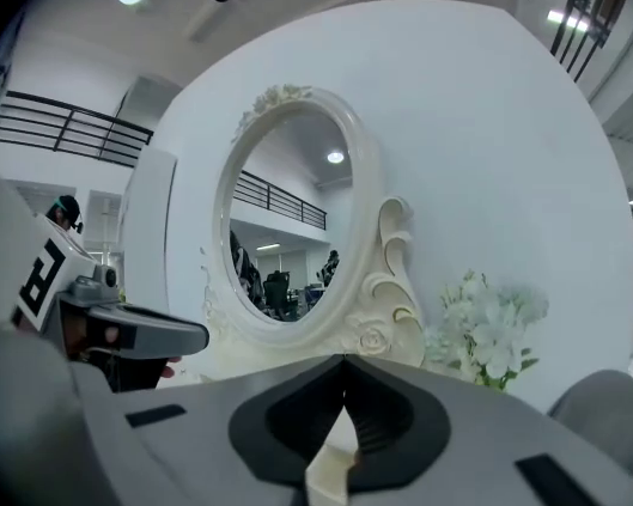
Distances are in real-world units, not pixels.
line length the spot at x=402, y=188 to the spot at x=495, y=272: 21.3 cm
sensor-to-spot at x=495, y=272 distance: 20.3 cm
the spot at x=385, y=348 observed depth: 24.3 cm
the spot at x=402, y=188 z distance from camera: 28.8 cm
